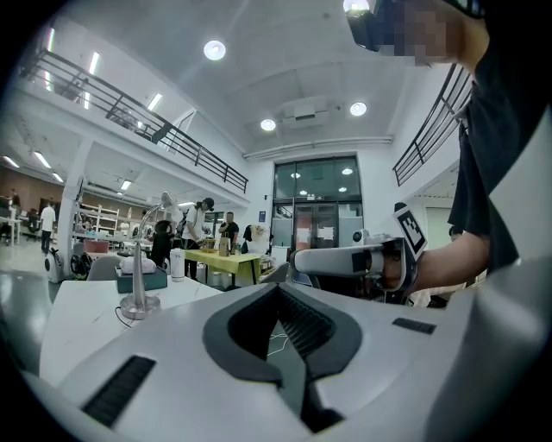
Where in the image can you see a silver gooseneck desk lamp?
(140, 274)

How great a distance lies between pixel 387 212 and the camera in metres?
3.655

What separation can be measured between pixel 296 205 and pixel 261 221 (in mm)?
1510

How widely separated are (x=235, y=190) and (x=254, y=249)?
7.812 feet

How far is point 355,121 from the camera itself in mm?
3728

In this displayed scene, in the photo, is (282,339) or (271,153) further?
(271,153)

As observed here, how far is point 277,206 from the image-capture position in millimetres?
5364

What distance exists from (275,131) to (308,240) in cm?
443.5

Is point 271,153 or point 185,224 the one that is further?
point 271,153

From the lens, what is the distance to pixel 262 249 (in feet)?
15.922

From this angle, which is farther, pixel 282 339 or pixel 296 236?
pixel 296 236

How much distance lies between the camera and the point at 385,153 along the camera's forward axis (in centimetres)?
380.0

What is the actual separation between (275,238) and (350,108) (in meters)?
5.505

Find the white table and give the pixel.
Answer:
[73, 321]

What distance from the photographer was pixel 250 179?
5.737 meters

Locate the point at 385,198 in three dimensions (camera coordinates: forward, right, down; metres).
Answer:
(3.735, 3.790, -0.787)

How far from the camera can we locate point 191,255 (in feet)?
5.756

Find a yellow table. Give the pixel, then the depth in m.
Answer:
(221,255), 1.756 m

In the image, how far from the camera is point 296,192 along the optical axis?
519.3 cm

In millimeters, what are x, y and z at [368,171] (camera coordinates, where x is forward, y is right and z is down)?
(4046, 3406, -1816)

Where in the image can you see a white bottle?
(178, 264)
